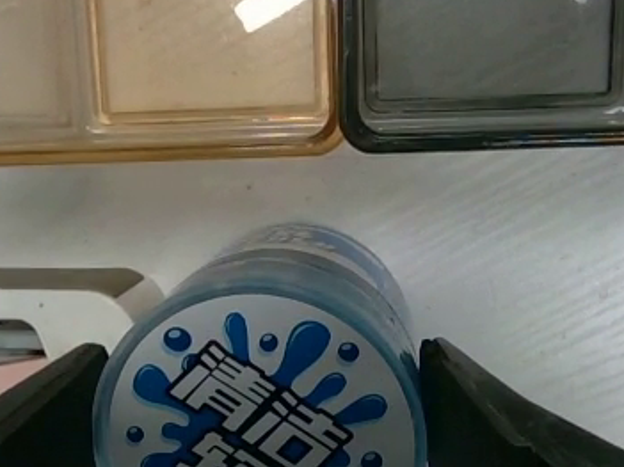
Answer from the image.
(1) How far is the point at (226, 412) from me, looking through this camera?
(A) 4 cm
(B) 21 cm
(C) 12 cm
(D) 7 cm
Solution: C
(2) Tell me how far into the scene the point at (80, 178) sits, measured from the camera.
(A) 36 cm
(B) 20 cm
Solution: B
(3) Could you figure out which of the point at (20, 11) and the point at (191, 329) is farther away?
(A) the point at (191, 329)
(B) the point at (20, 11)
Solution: B
